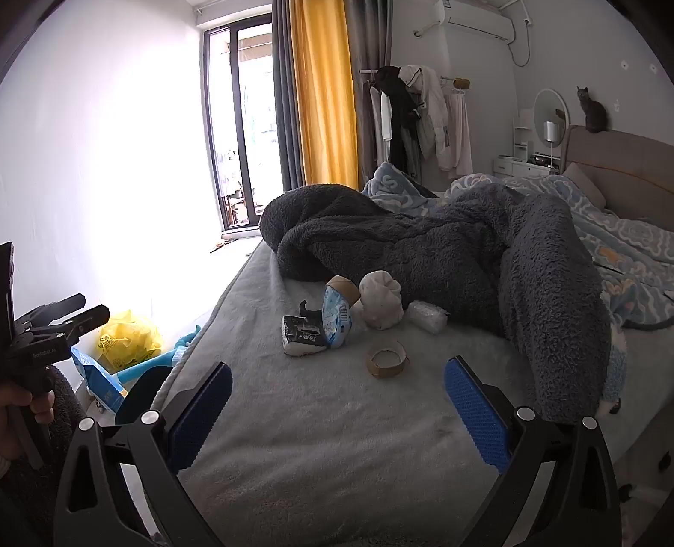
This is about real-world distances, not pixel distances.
### How distant is pixel (341, 92) from pixel (555, 272)?
212 cm

### Which has more distance from the camera: pixel (200, 143) or pixel (256, 319)?
pixel (200, 143)

### What's the depth of pixel (171, 311) in this frame?
129 cm

### Pixel (341, 92) — depth?
172 cm

